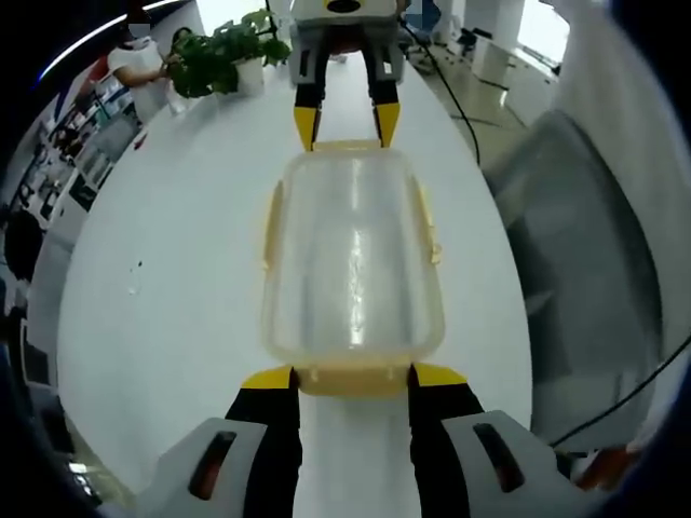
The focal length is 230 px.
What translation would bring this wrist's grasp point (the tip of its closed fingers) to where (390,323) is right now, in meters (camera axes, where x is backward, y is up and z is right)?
(-0.058, -0.001, 0.035)

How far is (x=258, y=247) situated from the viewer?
276 millimetres

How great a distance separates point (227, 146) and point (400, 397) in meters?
0.520

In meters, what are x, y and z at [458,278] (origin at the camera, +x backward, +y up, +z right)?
(-0.248, -0.022, 0.125)

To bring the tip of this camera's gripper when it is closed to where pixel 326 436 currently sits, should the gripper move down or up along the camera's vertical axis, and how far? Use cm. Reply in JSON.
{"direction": "down", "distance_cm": 12.9}

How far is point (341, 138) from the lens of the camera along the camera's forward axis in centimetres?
36.1

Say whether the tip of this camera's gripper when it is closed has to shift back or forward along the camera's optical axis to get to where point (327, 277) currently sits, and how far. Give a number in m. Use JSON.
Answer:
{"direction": "forward", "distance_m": 0.076}

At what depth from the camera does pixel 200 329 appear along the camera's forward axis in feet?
0.762

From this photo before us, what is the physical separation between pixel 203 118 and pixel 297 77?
1.880 ft

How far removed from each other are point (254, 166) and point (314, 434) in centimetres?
39.6

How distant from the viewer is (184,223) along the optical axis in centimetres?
30.4

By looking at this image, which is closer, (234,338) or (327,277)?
(327,277)

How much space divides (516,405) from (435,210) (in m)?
0.276

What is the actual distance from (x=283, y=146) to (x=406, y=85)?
1.272 feet

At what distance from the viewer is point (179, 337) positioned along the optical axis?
227mm

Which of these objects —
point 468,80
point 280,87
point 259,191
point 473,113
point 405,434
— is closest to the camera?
point 405,434

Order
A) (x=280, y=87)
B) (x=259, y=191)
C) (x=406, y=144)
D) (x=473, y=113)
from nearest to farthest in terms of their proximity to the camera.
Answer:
(x=259, y=191) < (x=406, y=144) < (x=280, y=87) < (x=473, y=113)

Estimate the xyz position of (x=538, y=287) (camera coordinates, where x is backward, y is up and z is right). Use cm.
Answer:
(-23.9, -3.8, 26.0)

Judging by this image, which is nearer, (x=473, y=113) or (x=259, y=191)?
(x=259, y=191)

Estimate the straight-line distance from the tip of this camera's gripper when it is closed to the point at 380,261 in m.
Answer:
0.095

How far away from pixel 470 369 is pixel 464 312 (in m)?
0.066

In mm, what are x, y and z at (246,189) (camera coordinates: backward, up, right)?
(-322, 112, -164)

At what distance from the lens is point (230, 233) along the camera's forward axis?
11.35 inches

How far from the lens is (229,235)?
0.942 feet

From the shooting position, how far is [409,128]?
0.371m

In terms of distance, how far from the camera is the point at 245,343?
0.741 feet
